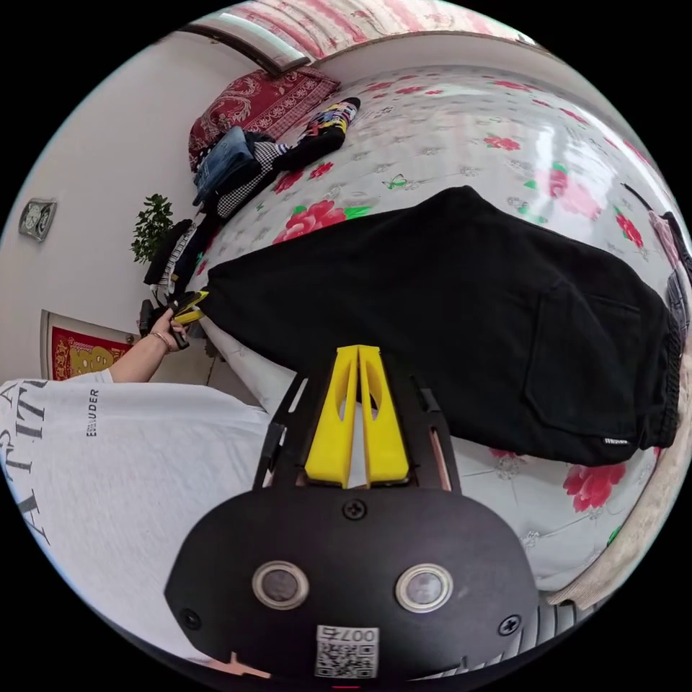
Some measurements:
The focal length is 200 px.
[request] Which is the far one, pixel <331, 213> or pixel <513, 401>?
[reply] pixel <331, 213>
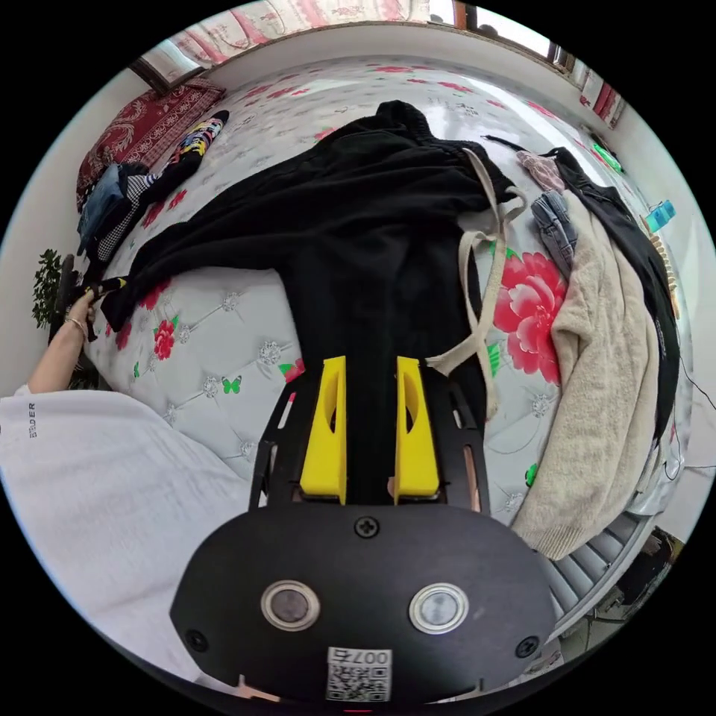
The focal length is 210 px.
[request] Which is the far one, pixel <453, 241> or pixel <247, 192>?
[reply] pixel <247, 192>
